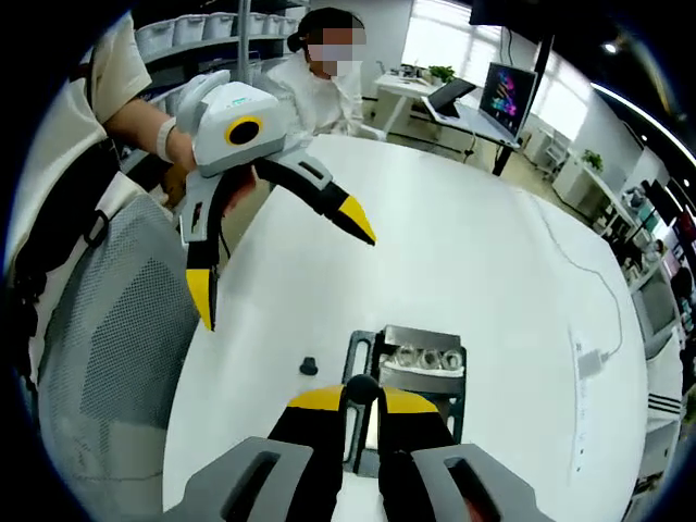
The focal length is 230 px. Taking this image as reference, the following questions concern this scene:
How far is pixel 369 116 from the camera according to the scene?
2.50 metres

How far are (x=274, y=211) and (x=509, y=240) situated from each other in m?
0.42

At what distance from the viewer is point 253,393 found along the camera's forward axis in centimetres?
19.3

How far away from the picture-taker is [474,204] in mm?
417

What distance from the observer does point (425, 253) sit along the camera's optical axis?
32.1cm

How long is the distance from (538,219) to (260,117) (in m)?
0.63

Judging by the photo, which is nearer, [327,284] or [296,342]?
[296,342]

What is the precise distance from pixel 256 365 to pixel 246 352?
1.8cm

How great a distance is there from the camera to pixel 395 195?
15.37 inches

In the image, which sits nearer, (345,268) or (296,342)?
(296,342)

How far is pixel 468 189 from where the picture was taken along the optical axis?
44.7cm

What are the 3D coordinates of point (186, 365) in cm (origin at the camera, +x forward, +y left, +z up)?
(19.1, 19.3, -9.9)

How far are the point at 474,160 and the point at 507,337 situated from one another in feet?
8.76

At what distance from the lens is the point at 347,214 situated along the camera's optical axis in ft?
0.63

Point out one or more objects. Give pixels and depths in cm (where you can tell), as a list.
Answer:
- grey mesh chair (110, 360)
- small dark rubber stopper (361, 387): 11.4 cm

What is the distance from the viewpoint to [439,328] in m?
0.26

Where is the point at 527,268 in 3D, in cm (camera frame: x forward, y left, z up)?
(34.1, -31.1, 1.7)

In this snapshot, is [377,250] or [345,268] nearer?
[345,268]
